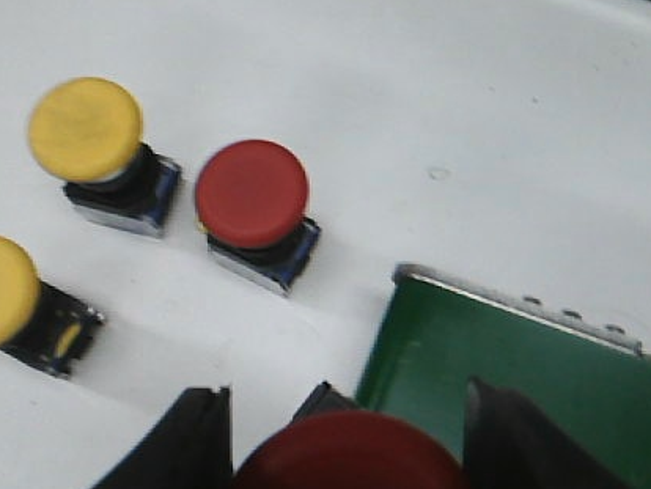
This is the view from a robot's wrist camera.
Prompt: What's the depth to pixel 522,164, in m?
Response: ~0.336 metres

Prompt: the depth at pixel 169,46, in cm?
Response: ~35.6 centimetres

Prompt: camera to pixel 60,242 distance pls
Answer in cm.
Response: ~32.9 centimetres

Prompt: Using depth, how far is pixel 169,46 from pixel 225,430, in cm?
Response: ~27.1 centimetres

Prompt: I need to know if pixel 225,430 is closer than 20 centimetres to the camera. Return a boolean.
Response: true

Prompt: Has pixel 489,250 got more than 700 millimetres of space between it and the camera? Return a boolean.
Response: false

